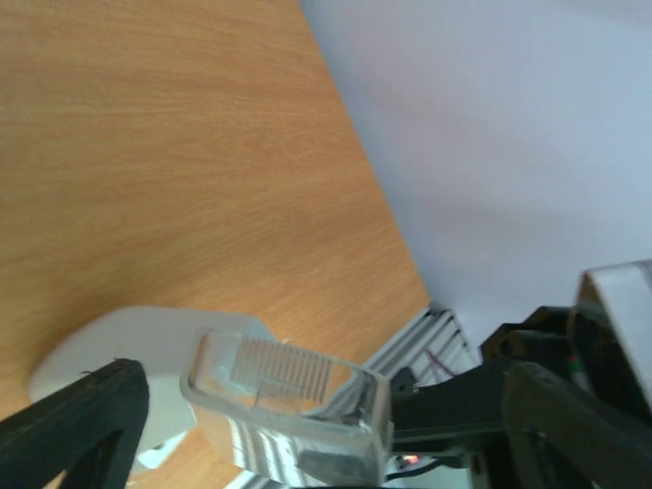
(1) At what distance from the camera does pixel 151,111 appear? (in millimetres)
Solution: Its depth is about 446 mm.
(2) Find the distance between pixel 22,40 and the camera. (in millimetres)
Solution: Maybe 371 mm.
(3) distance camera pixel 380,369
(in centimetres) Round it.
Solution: It's roughly 58 cm from the lens.
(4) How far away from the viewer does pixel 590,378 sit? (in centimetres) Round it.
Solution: It's 12 cm away.
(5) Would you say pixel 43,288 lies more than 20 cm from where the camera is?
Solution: Yes
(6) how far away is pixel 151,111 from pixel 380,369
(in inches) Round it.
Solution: I'd say 18 in.
